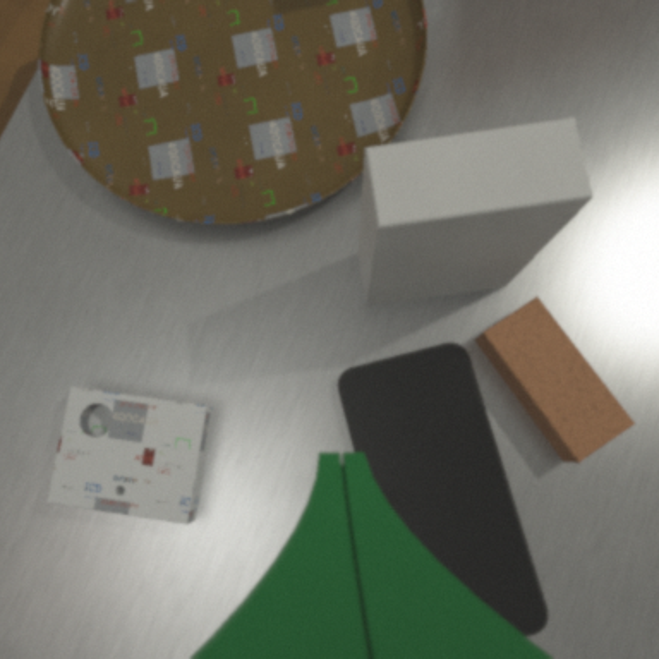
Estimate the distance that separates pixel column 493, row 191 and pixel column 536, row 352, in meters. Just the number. 0.13
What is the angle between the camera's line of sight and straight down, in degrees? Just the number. 11
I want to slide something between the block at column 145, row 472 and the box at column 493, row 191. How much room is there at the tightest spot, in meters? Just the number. 0.11
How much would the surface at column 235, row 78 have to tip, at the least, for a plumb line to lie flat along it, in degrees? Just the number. 90
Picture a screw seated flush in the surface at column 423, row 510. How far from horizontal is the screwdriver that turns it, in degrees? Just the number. 90
